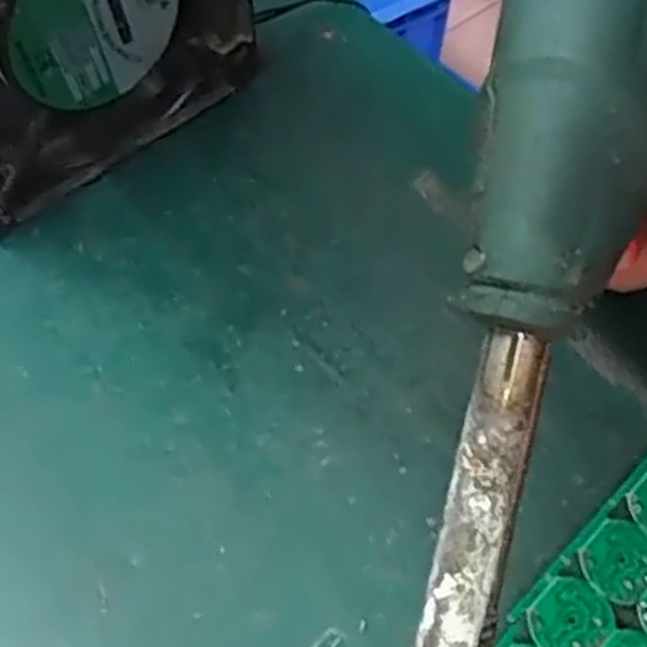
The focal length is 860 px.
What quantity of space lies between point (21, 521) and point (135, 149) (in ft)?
0.459

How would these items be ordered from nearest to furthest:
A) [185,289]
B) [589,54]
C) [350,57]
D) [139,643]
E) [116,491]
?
[589,54]
[139,643]
[116,491]
[185,289]
[350,57]

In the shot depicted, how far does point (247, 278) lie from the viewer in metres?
0.285

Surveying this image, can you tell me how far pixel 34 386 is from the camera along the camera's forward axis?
0.265 meters

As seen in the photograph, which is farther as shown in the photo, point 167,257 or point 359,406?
point 167,257

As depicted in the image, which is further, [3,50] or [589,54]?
[3,50]

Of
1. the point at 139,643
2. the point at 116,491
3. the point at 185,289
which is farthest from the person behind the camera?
the point at 185,289

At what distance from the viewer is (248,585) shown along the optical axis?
0.231 metres

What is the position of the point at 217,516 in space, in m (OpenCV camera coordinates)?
(-0.029, 0.053, 0.242)

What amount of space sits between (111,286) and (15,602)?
102 mm

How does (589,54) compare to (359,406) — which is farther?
(359,406)

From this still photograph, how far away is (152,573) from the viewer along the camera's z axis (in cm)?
23.4

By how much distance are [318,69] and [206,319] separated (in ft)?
0.400

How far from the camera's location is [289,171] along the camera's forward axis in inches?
12.22

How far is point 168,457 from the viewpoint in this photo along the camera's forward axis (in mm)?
253

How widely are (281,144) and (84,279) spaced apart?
88mm

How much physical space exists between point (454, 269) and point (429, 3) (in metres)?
0.661

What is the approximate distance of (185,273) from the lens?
0.942ft

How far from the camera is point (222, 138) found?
1.045 feet

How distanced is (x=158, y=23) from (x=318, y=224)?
83mm

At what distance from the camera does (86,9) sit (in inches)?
9.98

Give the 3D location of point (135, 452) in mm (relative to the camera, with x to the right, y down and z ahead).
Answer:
(-55, 37, 254)

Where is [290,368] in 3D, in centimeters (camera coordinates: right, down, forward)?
(-1.0, 1.4, 26.7)
